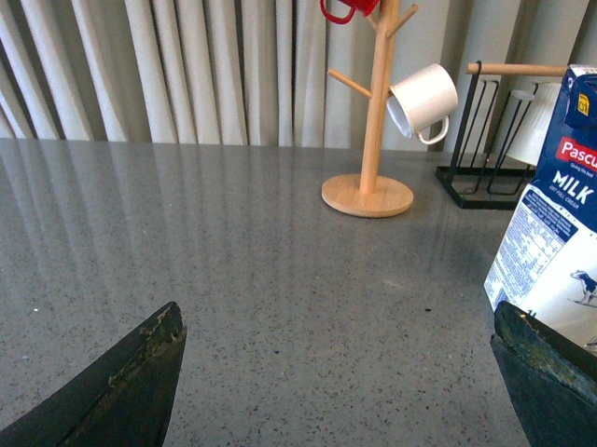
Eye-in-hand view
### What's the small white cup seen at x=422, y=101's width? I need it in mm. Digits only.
84

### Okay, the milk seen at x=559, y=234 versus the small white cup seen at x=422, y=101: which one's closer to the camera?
milk

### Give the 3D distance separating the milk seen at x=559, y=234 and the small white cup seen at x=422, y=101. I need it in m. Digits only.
0.239

